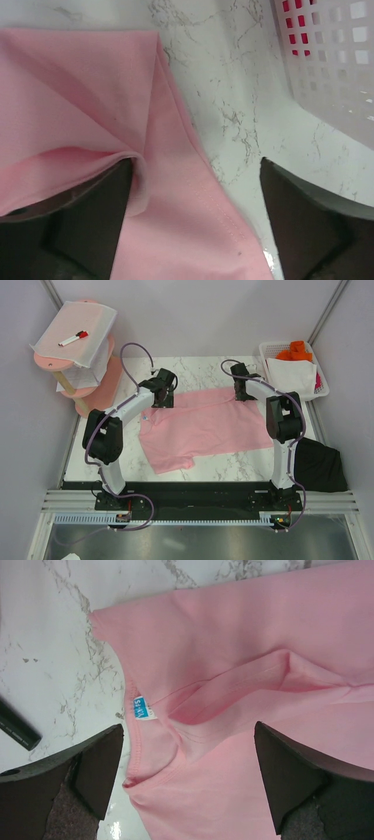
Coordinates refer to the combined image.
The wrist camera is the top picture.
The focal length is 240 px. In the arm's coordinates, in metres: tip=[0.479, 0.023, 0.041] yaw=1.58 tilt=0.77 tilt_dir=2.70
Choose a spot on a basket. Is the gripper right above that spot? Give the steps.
Basket: at (349, 74)
Where the gripper would land: (182, 155)
Error right in the picture ~ 0.068 m
Error up in the picture ~ 0.052 m
Picture right, in the arm's axes = (cos(yaw), sin(yaw)) = (cos(1.58), sin(1.58)) = (-0.009, 1.000)
Picture up, in the arm's axes = (-sin(yaw), cos(yaw)) = (-1.000, -0.009)
Move = error right * picture right + error up * picture up = 0.068 * (-0.009, 1.000) + 0.052 * (-1.000, -0.009) = (-0.053, 0.068) m
New position = tip + move = (0.479, 0.023) + (-0.053, 0.068) = (0.426, 0.091) m
Length of the move = sqrt((-0.053)**2 + 0.068**2) = 0.086 m
Lined up (within 0.02 m)? 0.086 >= 0.02, so no
